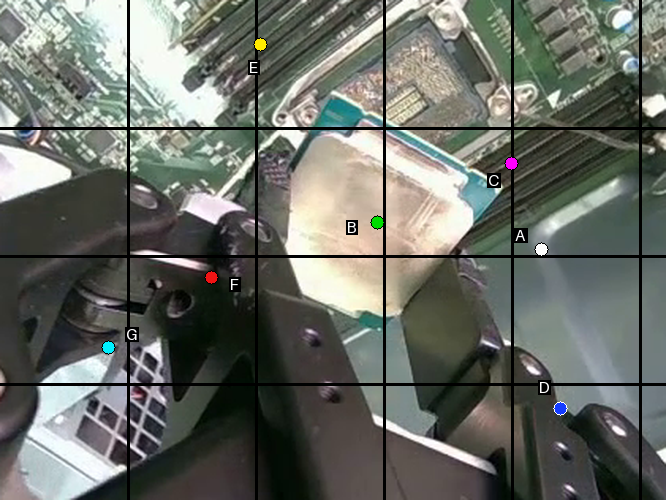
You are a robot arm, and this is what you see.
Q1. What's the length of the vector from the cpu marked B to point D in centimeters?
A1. about 5.7cm

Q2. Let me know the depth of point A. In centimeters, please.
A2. about 30.7cm

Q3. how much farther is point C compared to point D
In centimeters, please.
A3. about 18.4cm

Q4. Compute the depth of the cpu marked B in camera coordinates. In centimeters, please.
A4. about 14.5cm

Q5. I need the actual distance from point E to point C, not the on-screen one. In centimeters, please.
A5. about 12.7cm

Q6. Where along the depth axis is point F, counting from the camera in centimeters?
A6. about 10.6cm

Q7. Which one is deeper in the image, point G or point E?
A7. point E

